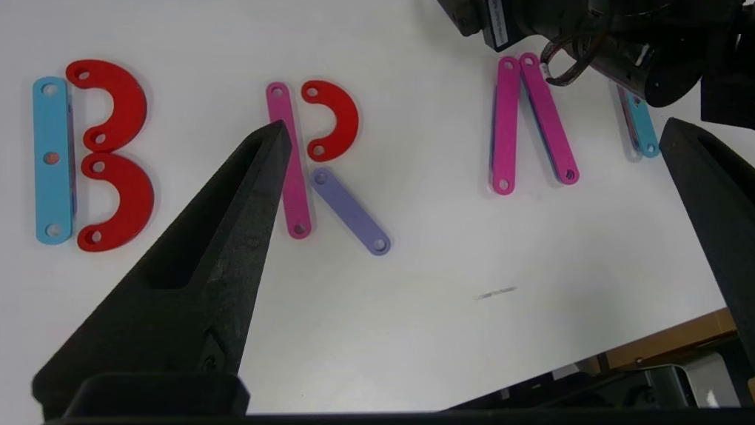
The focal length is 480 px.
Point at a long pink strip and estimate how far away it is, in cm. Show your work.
Pixel: (509, 70)
Edge pixels: (502, 194), (508, 56)
Apparent span = sqrt((508 - 502)^2 + (194 - 56)^2) = 138 px
True span ≈ 13.2 cm
Depth = focal length * true span / apparent span = 480 * 13.2 / 138 = 45.9 cm
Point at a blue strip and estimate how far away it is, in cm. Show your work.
Pixel: (52, 101)
Edge pixels: (52, 77), (55, 243)
Apparent span = sqrt((55 - 52)^2 + (243 - 77)^2) = 166 px
True span ≈ 12.1 cm
Depth = focal length * true span / apparent span = 480 * 12.1 / 166 = 35.0 cm
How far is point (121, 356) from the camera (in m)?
0.066
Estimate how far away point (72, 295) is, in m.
0.326
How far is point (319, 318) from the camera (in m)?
0.363
